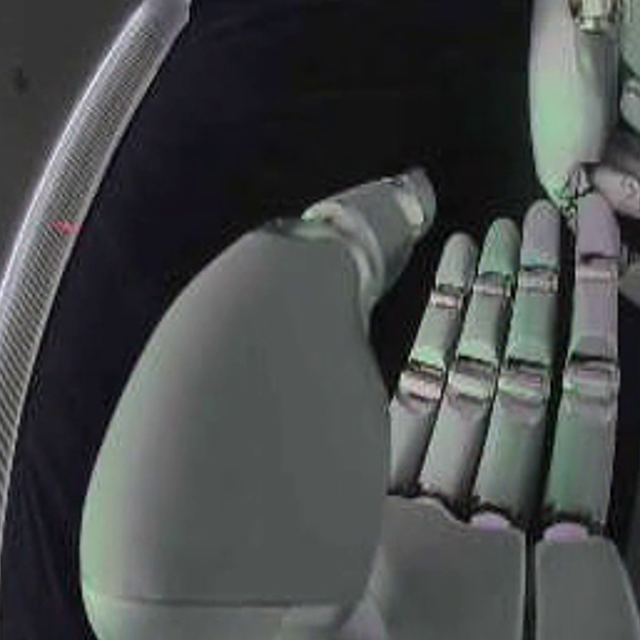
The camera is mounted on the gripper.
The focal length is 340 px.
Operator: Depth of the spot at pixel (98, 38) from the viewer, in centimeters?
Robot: approx. 106.2 cm
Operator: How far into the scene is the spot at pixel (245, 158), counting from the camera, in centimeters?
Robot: approx. 83.3 cm
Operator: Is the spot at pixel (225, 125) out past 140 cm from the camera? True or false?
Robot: false
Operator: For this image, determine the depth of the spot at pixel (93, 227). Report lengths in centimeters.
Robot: approx. 104.2 cm
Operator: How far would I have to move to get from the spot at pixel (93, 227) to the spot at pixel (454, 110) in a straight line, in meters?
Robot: approx. 1.183 m
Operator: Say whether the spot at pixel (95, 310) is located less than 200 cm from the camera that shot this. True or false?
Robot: true
